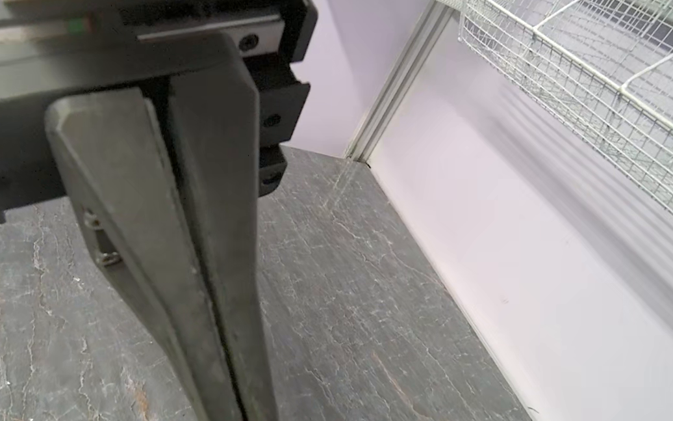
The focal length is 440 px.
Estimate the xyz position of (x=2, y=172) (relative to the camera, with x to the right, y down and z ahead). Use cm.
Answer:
(-7.6, -0.9, 8.8)

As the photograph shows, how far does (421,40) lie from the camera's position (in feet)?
2.707

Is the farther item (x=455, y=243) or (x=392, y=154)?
(x=392, y=154)

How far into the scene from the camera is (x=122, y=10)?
0.102 meters

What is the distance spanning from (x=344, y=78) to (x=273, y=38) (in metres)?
0.713

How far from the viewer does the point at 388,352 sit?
1.695 feet

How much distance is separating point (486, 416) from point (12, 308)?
50.4cm

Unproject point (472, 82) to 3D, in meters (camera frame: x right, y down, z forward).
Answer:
(0.199, -0.178, 0.757)

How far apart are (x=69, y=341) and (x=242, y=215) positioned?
318mm

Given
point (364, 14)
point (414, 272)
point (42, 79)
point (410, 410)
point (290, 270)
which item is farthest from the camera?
point (364, 14)

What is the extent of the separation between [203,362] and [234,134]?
4.9cm

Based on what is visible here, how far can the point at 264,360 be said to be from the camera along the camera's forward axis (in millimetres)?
98

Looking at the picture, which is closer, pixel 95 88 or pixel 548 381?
pixel 95 88

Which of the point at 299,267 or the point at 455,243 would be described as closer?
the point at 299,267

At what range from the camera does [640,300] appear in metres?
0.528

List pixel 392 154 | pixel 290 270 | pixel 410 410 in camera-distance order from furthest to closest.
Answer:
1. pixel 392 154
2. pixel 290 270
3. pixel 410 410

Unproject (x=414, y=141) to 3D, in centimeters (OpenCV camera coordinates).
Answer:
(12.6, -10.6, 82.1)

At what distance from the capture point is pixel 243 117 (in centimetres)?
10.5

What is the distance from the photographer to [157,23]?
0.105 metres

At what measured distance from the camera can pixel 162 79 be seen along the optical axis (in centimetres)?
9.5

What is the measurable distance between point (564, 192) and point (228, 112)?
59.2 cm

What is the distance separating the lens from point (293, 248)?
1.894 feet

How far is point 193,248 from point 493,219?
633 millimetres
